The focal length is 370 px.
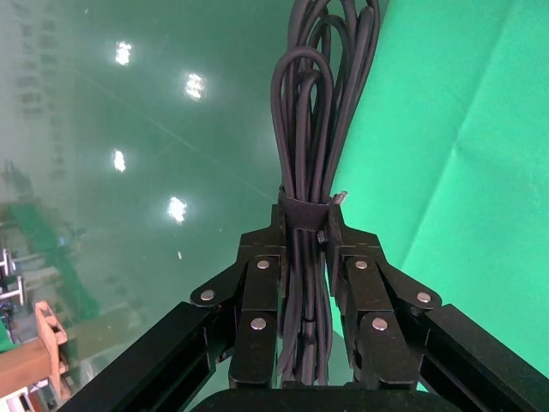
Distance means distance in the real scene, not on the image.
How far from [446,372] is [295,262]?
0.072 m

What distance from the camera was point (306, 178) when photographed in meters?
0.153

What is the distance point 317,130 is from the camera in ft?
0.486

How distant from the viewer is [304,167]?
0.150m

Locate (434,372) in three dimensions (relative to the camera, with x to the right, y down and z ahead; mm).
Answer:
(43, 44, 98)

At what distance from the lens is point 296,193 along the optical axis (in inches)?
6.11

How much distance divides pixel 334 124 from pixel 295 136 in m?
0.016

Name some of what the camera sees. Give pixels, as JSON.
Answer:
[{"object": "data cable", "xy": [319, 121]}]

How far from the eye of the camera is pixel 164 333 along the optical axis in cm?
9.2

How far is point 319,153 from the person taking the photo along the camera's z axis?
149 mm

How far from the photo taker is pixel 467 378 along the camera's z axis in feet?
0.286

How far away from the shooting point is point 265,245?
0.439 feet

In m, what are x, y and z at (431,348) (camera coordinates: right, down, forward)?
(0.042, 0.038, 0.097)
